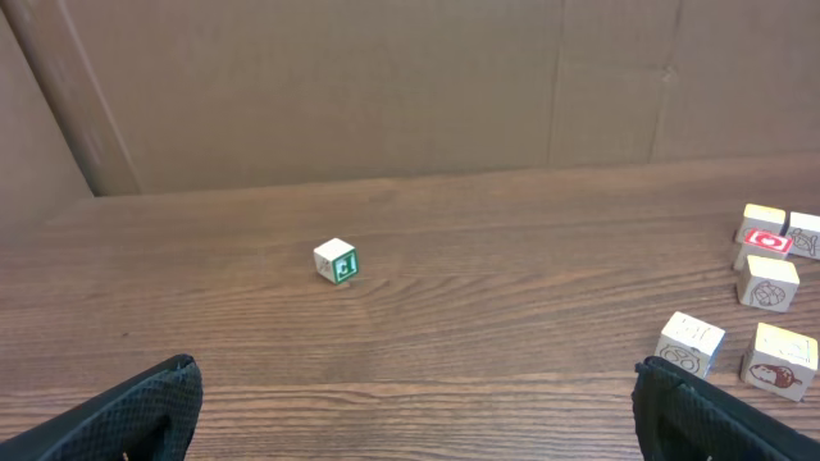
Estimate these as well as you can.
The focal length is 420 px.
Which side of the image is free of the small wooden block at pixel (770,281), right or left?

Left

If someone pokes the left side of the small wooden block at pixel (770,281) from the camera's perspective, does it slide farther or closer with respect to the animal block at pixel (335,255)?

Farther

Scanning the image from left to right, would you reach the animal block at pixel (335,255) before or after the gripper?

Before

